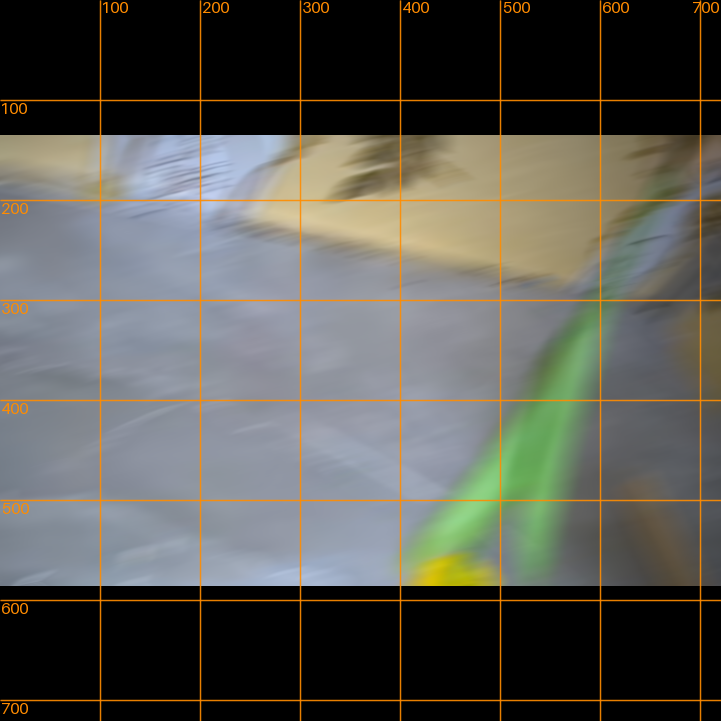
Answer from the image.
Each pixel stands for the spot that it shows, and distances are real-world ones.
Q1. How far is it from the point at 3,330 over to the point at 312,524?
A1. around 20.6 cm

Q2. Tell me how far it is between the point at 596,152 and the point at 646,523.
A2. around 35.2 cm

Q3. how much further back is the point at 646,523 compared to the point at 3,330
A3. around 14.3 cm

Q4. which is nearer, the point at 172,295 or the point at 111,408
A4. the point at 111,408

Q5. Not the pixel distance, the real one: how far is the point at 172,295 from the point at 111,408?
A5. around 9.8 cm

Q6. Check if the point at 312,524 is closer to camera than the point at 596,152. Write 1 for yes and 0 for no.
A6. 1

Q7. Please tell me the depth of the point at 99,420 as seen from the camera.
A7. around 38.7 cm

